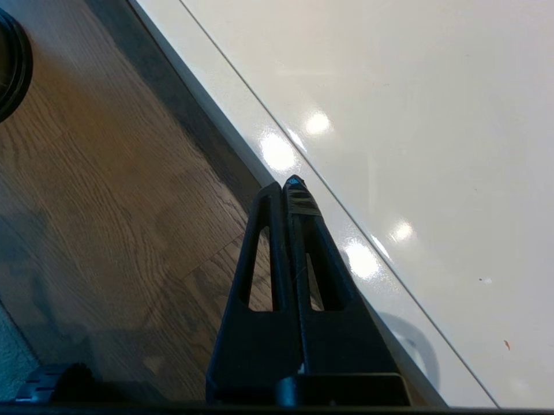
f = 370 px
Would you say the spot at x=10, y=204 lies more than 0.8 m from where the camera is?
No
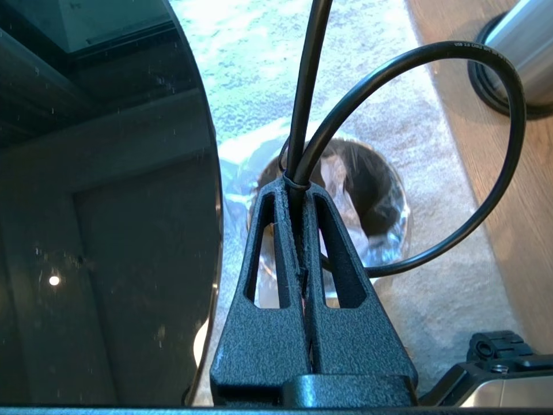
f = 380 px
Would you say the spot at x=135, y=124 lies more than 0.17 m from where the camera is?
Yes
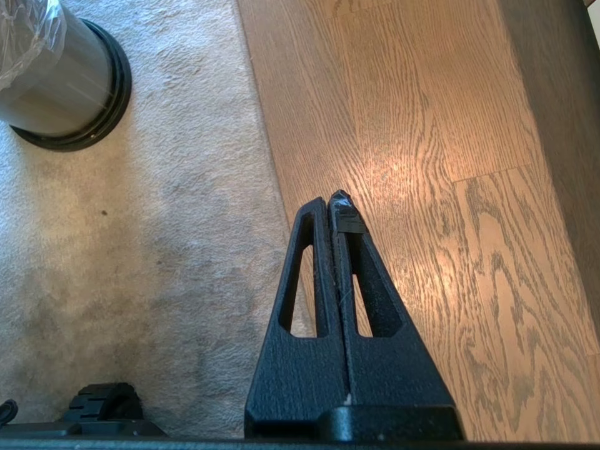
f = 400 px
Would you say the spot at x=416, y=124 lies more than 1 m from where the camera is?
No
